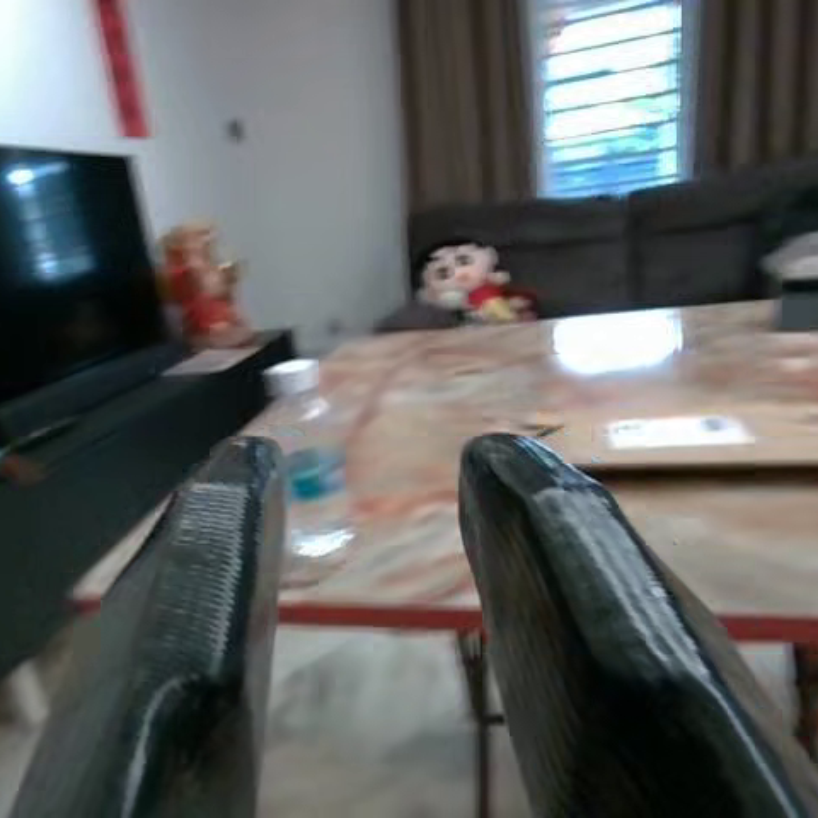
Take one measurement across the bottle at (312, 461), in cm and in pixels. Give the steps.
Physical size ≈ 14.7 cm
Endpoints: (297, 359), (327, 562)
Size in pixels = √((327 - 297)² + (562 - 359)²) = 205 px
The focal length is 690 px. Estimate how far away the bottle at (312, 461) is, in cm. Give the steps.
Distance from the camera = focal length × physical size / size in pixels = 690 × 14.7 / 205 = 49.5 cm
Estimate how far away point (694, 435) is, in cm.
56.6
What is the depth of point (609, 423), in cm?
62.7
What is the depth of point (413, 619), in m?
0.417
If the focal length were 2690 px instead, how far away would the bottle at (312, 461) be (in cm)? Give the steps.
Distance from the camera = focal length × physical size / size in pixels = 2690 × 14.7 / 205 = 192.9 cm
